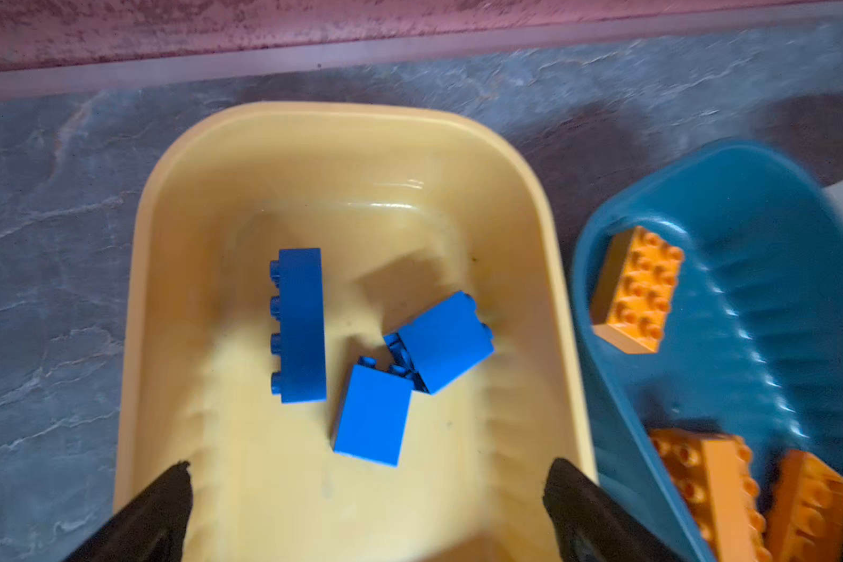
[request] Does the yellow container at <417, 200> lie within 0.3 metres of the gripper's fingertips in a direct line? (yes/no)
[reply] Yes
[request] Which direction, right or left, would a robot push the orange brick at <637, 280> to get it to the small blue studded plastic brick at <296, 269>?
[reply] Left
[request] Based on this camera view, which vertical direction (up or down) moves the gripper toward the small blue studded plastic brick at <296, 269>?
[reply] Up
